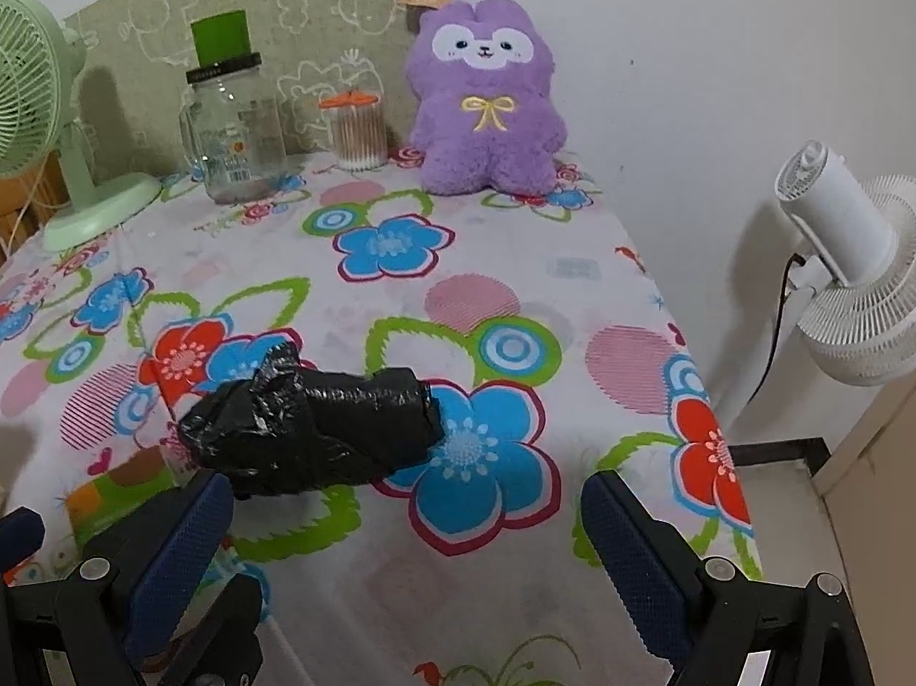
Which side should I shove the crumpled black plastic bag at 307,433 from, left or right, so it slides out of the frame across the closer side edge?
Right
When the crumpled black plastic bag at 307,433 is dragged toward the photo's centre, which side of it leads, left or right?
Right
